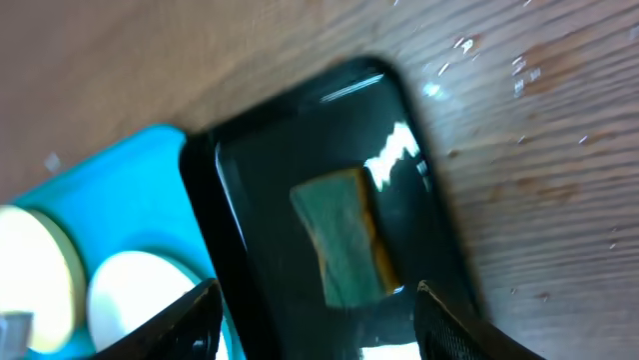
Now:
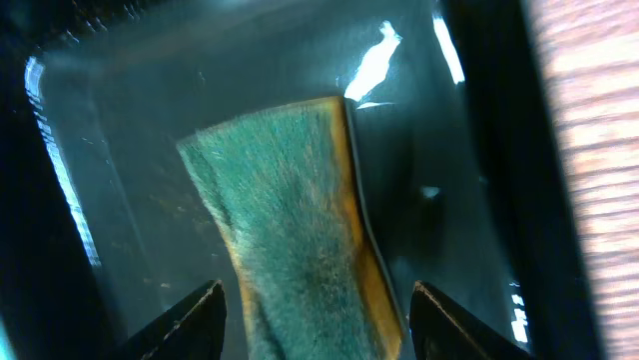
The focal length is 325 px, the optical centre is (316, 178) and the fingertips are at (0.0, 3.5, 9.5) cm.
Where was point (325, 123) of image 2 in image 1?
[352, 180]
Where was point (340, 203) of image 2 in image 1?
[362, 218]
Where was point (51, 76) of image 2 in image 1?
[223, 154]
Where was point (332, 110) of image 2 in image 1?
[355, 174]
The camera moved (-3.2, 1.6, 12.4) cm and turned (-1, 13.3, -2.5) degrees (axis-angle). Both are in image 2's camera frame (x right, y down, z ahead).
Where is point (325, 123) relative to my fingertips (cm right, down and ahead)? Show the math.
Match in image 1: (352, 180)
Lens distortion: small
With the camera's turn undone = (352, 180) rotated by (1, -13.3, 2.5) degrees = (276, 174)
Disparity in y = 174 − 123 = 51 px
Pixels from centre = 174 − 178 = -4 px
Depth = (focal length × move down − pixels from centre × move ahead) ÷ disparity = (325 × 1.6 − (-4) × 12.4) ÷ 51 = (520 − (-49.6)) ÷ 51 = 569.6 ÷ 51 = 11.2 cm
Right of the camera = (x − centre x) × depth ÷ focal length = (325 − 316) × 11.2 ÷ 325 = 0.3 cm
Down from the camera = (y − centre y) × depth ÷ focal length = (123 − 178) × 11.2 ÷ 325 = -1.9 cm
Offset = (right, down, depth) − fingertips = (0.3, -1.9, 11.2) − (0.0, 3.5, 9.5) = (0.3, -5.4, 1.7) cm
Would closing now pinch that exact spot? no
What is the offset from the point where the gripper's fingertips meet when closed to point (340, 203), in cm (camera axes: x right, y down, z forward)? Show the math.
Match in image 1: (362, 218)
Lens distortion: small
With the camera's turn undone = (362, 218) rotated by (1, -13.3, 2.5) degrees = (285, 212)
Disparity in x = 285 − 340 = -55 px
Pixels from centre = 285 − 316 = -31 px
Depth = (focal length × move right − pixels from centre × move ahead) ÷ disparity = (325 × (-3.2) − (-31) × 12.4) ÷ (-55) = (-1040 − (-384.4)) ÷ (-55) = -655.6 ÷ (-55) = 11.9 cm
Right of the camera = (x − centre x) × depth ÷ focal length = (340 − 316) × 11.9 ÷ 325 = 0.9 cm
Down from the camera = (y − centre y) × depth ÷ focal length = (203 − 178) × 11.9 ÷ 325 = 0.9 cm
Offset = (right, down, depth) − fingertips = (0.9, 0.9, 11.9) − (0.0, 3.5, 9.5) = (0.9, -2.6, 2.4) cm
Would closing now pinch that exact spot? no
